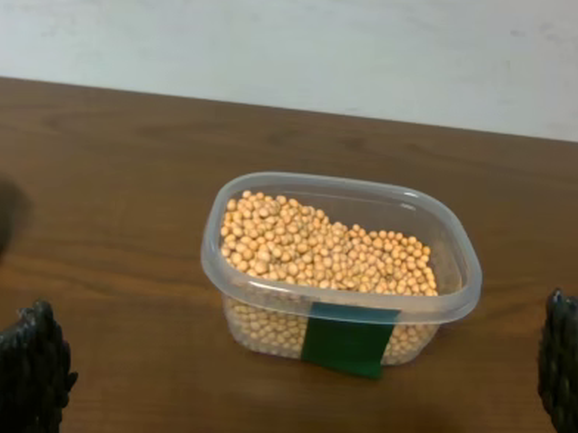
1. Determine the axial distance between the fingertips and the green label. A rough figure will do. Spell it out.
one hundred thirty-four millimetres
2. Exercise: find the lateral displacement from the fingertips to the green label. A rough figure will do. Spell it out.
right by twenty-nine millimetres
